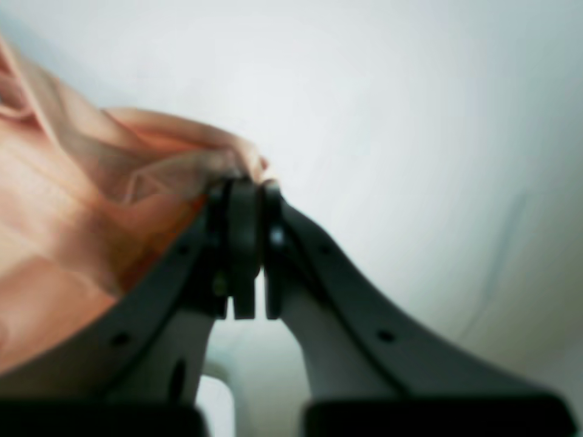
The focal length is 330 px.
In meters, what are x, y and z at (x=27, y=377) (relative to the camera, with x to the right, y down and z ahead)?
(-0.040, 0.024, 0.045)

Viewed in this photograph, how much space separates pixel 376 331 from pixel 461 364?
13 mm

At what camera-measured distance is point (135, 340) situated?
56 mm

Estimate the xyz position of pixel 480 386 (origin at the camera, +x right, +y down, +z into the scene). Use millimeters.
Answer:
(27, 25, 52)

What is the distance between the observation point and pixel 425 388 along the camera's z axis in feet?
0.165

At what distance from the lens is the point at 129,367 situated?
50mm

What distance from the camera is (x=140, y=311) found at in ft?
0.205

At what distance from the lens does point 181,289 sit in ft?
0.229

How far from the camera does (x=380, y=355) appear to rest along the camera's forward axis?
0.183 feet

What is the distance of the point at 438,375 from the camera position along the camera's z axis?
5.3 cm

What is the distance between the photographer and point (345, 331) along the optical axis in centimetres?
6.2

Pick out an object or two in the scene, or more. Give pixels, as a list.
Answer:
- t-shirt (17,181)
